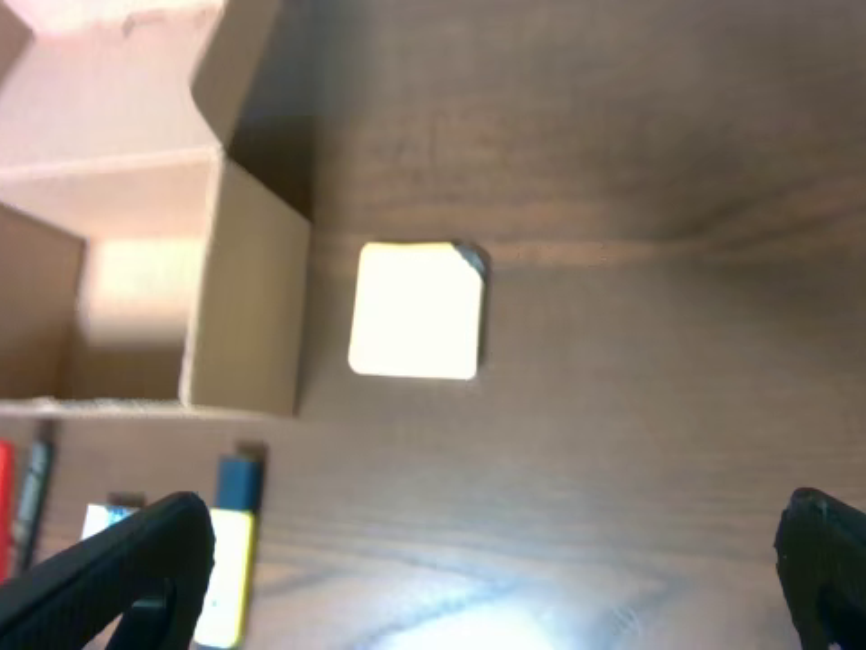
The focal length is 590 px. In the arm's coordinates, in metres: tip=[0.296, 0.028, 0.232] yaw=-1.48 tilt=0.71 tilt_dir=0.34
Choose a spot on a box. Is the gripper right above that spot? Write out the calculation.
Box: pixel (110, 251)
Going straight down, the gripper lands at: (582, 492)
Error right in the image ~ -0.336 m
Error up in the image ~ 0.166 m
Image right, in the arm's axes = (cos(yaw), sin(yaw)) = (cos(-1.48), sin(-1.48)) = (0.091, -0.996)
Image up, in the arm's axes = (-sin(yaw), cos(yaw)) = (0.996, 0.091)
Move = error right * image right + error up * image up = -0.336 * (0.091, -0.996) + 0.166 * (0.996, 0.091) = (0.135, 0.350) m
Goal = tip + move = (0.296, 0.028) + (0.135, 0.350) = (0.431, 0.378) m
Length of the move = sqrt(0.135**2 + 0.350**2) = 0.375 m
Lined up (within 0.02 m)? 0.375 >= 0.02, so no
